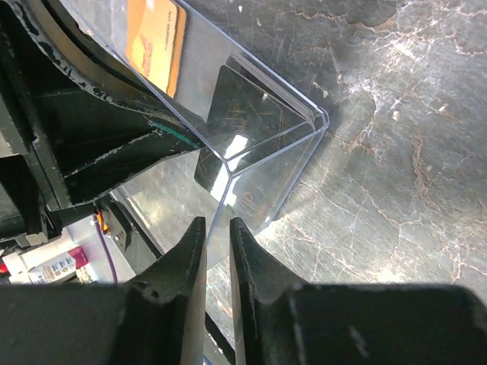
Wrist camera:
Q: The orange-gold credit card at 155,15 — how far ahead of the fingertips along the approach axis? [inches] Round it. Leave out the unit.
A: 5
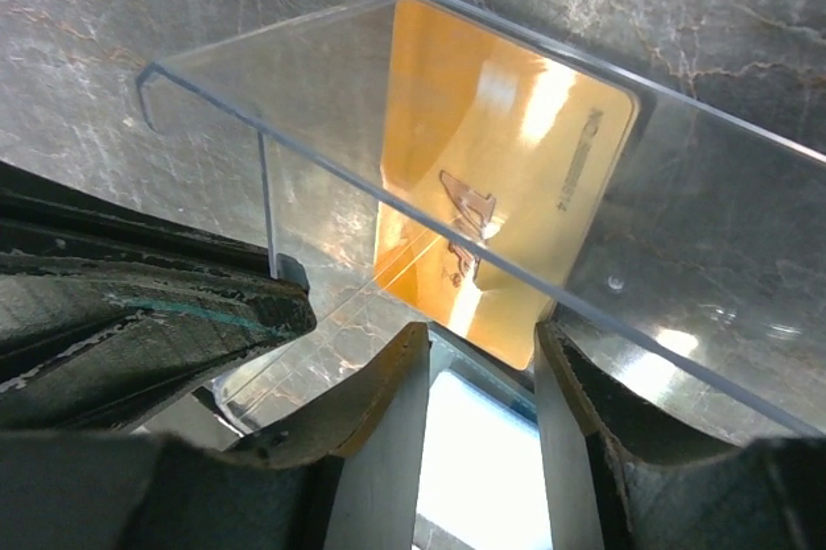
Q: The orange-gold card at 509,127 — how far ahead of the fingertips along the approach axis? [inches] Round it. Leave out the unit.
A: 1
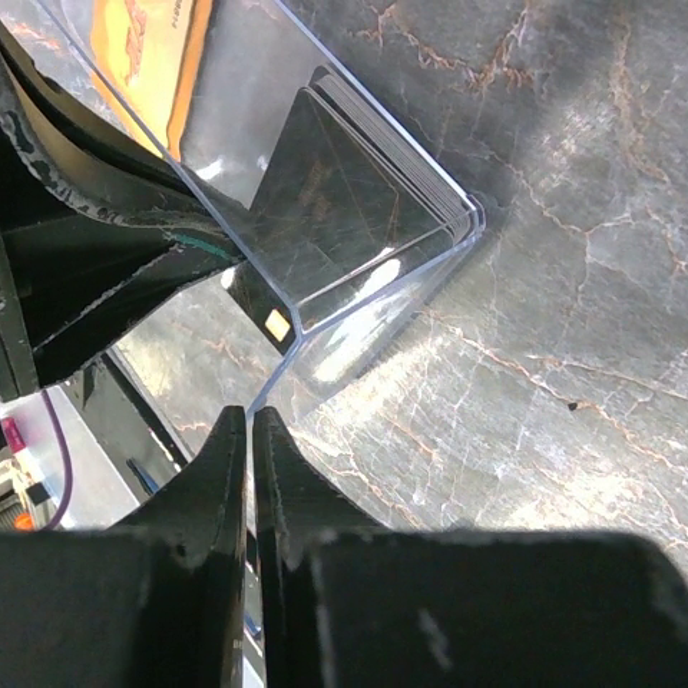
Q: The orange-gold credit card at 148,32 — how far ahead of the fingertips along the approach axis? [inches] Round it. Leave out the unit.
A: 6
